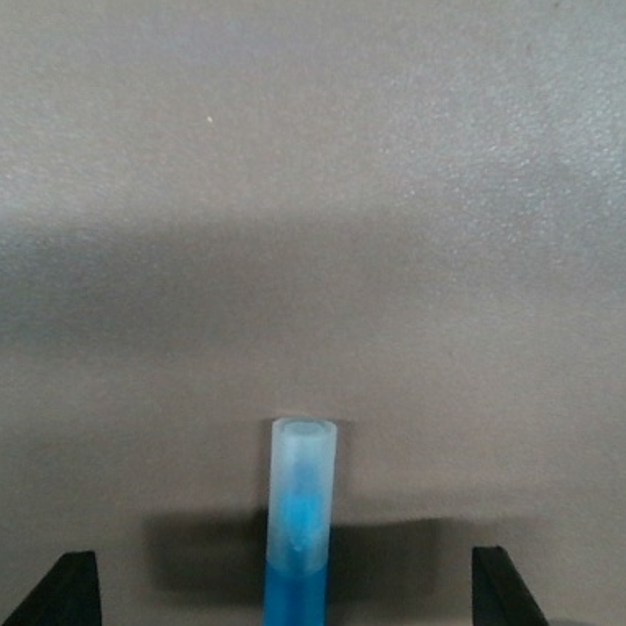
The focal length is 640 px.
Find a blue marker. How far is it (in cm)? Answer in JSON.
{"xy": [303, 441], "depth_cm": 14.9}
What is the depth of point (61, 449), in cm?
15.4
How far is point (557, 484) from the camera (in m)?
0.155
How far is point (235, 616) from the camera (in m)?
0.162
